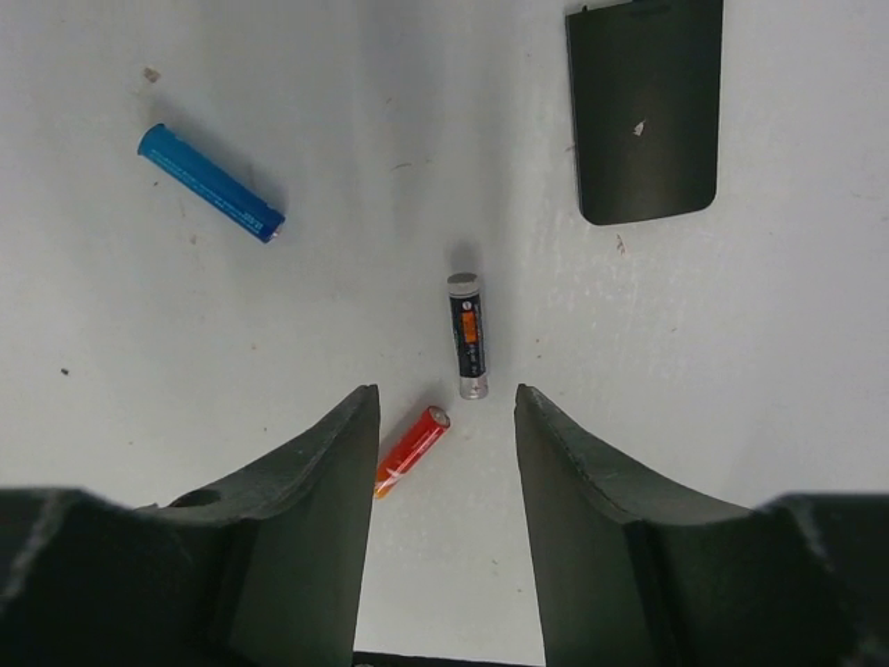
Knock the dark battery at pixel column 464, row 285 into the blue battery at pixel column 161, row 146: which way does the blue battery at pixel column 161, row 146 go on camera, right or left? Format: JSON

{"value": "left"}

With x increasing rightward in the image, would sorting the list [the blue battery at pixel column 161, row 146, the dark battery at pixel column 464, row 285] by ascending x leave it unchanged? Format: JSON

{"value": "yes"}

